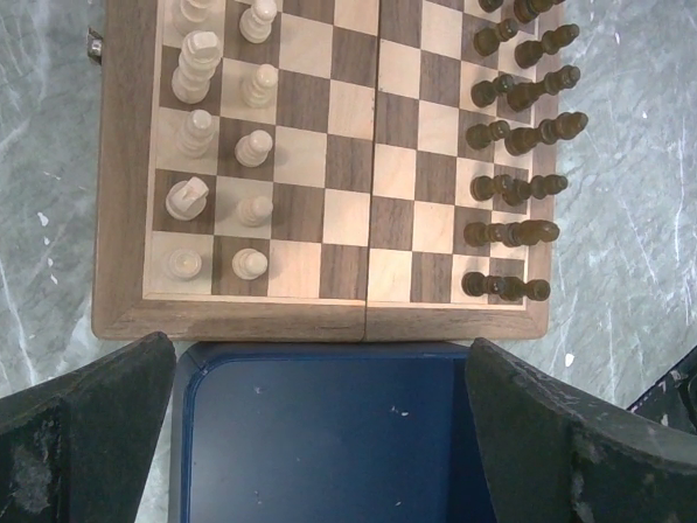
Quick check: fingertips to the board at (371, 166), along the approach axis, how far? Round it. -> 16 centimetres
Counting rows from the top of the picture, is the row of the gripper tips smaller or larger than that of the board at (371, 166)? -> larger
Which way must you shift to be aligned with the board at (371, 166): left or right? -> right
